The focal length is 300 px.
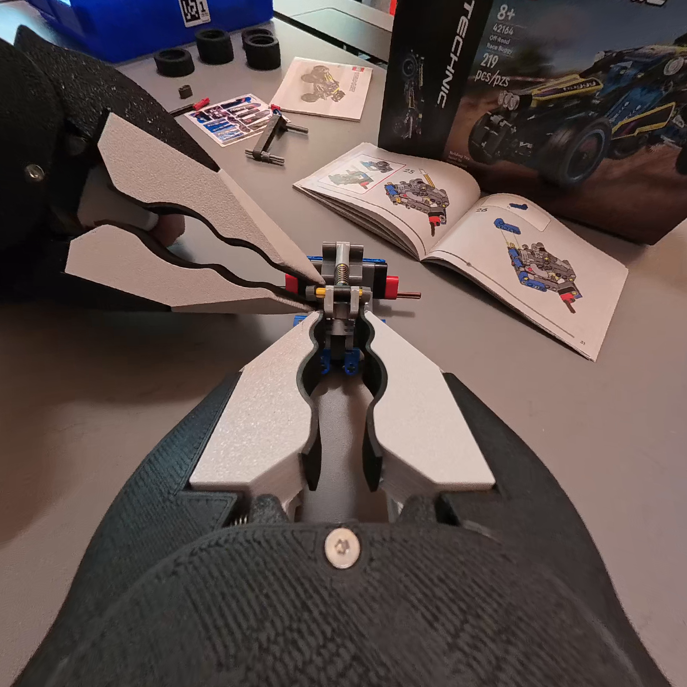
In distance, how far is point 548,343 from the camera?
0.658 ft

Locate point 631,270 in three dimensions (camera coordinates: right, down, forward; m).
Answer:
(0.229, -0.058, 0.238)

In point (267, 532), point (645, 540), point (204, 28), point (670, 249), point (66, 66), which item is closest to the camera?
point (267, 532)

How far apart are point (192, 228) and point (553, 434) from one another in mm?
285

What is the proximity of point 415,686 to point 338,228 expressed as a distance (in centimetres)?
24.8

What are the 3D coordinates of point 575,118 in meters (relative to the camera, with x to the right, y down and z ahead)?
(0.163, -0.159, 0.210)

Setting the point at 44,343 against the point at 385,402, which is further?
the point at 44,343

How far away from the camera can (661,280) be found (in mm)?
234

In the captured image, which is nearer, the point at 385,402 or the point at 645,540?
the point at 385,402

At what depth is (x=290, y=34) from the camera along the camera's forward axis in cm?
44.2

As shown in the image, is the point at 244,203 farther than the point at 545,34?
No

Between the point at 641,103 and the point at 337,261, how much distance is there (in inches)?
8.82

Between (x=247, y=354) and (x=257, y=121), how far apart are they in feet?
0.916

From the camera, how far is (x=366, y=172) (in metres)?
0.267

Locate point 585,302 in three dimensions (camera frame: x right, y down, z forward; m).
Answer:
(0.175, -0.030, 0.216)

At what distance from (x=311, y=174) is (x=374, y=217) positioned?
0.093 meters

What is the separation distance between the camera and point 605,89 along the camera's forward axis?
193 millimetres

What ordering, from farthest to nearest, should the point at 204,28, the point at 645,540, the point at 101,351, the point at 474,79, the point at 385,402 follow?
1. the point at 204,28
2. the point at 474,79
3. the point at 101,351
4. the point at 645,540
5. the point at 385,402

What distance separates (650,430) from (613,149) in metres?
0.193

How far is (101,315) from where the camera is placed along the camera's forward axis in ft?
0.627

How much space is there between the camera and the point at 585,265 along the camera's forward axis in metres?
0.231

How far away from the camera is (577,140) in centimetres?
21.8

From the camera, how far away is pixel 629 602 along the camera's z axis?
0.443ft
